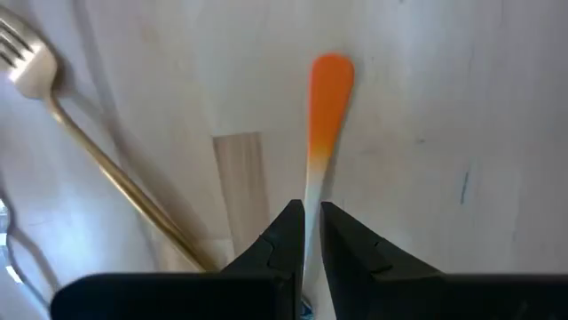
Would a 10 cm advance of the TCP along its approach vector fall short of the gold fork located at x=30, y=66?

Nope.

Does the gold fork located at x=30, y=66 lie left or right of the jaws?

Left, judging by the image.

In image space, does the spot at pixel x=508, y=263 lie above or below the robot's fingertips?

The spot at pixel x=508, y=263 appears below the robot's fingertips in the image.

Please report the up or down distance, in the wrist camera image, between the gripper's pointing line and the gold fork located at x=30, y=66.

Around 5.2 cm up, I think.

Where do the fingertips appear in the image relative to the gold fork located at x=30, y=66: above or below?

In the image, the fingertips are below the gold fork located at x=30, y=66.

